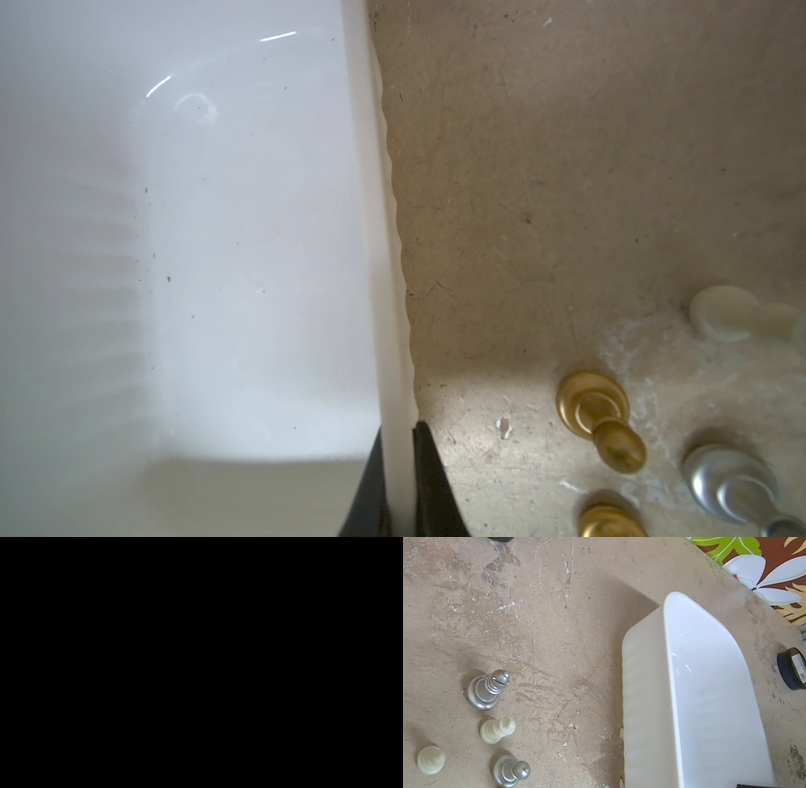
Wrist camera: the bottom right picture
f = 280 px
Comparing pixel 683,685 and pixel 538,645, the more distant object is pixel 683,685.
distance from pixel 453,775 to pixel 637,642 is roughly 216 millimeters
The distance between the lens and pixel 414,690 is 184 millimeters.
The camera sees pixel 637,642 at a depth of 312 millimeters.
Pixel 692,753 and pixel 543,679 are 211 millimeters apart.
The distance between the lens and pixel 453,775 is 184 millimeters.
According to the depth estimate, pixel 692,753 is 370 millimeters from the camera.
